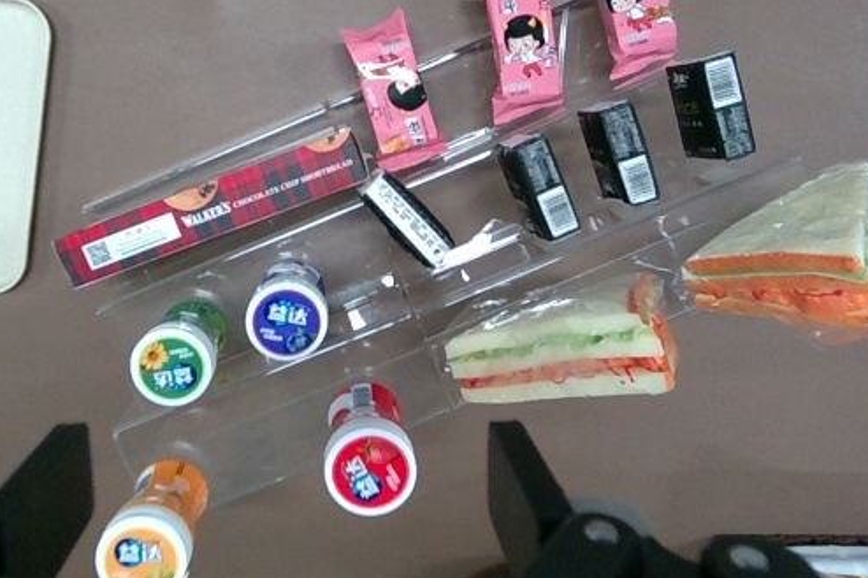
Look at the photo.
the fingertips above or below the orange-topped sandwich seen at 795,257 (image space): below
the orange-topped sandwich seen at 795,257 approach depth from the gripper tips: 23.6 centimetres
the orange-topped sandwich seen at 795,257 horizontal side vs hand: right
